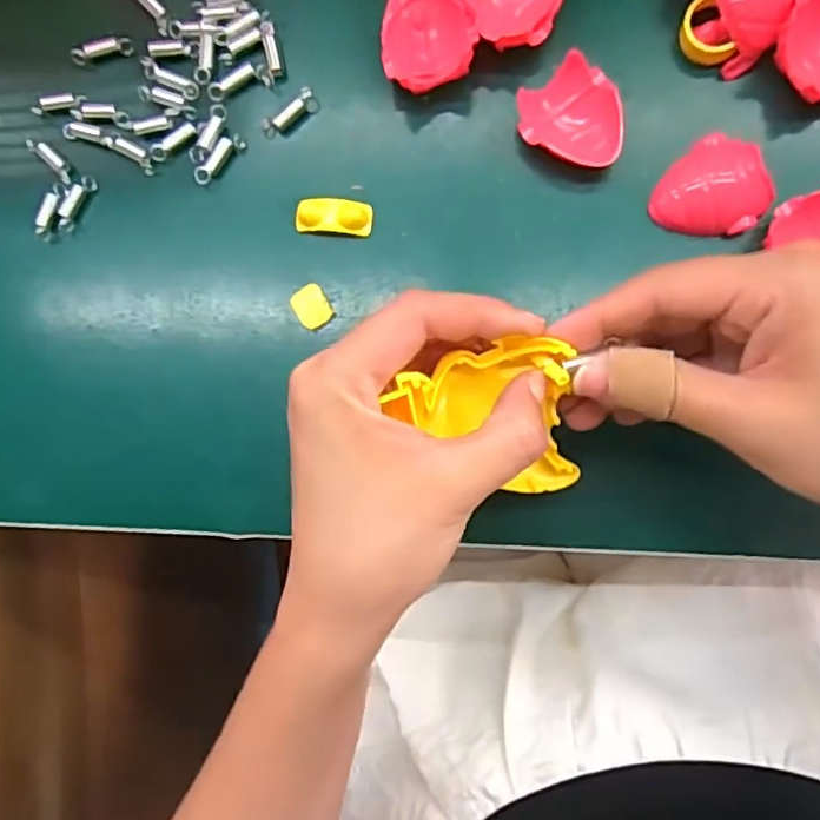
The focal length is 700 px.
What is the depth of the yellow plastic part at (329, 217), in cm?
30.2
